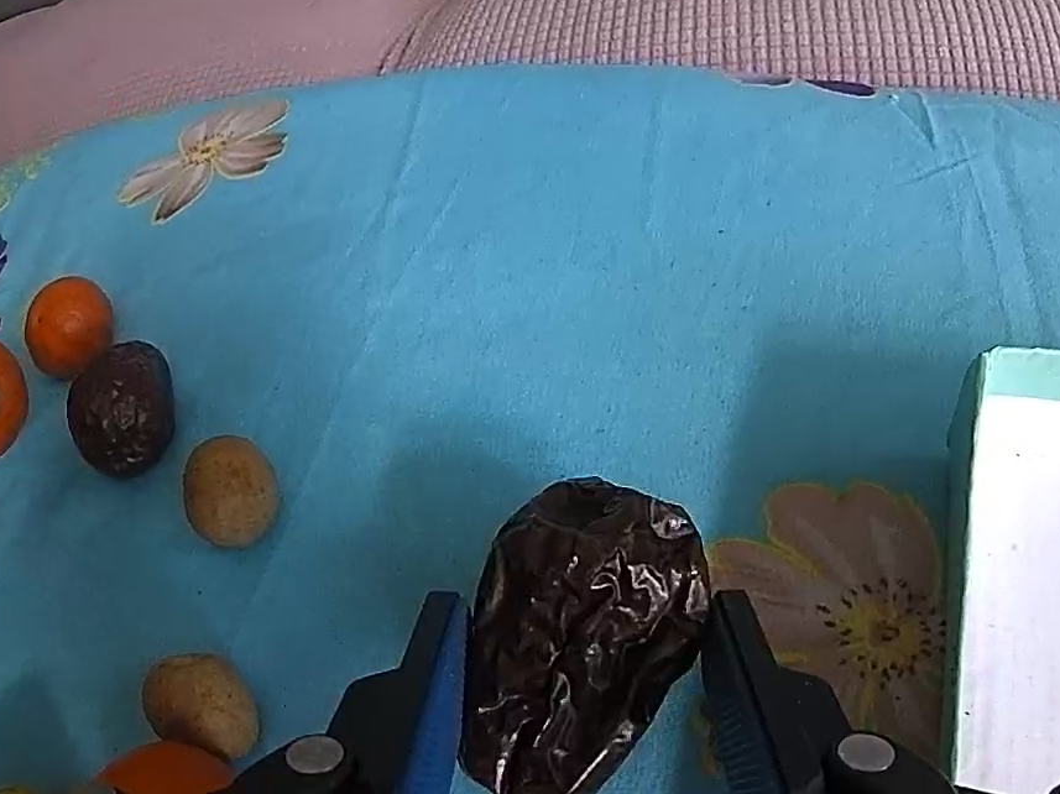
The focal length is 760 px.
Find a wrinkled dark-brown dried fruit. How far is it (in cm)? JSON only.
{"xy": [593, 585], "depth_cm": 10.9}
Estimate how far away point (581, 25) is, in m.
0.329
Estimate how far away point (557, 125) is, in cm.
24.9
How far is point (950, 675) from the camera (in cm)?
10.8
